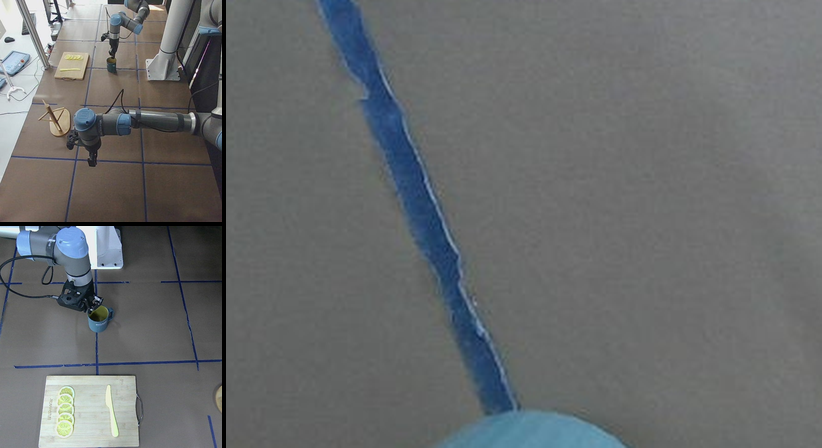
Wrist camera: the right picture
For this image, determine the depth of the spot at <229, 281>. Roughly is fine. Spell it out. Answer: twenty-six centimetres
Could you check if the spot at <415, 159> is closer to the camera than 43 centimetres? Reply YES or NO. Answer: YES
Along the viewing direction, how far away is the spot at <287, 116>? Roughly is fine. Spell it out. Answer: twenty-six centimetres
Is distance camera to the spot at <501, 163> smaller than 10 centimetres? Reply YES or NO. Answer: NO
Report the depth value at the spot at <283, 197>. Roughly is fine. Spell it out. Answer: twenty-six centimetres
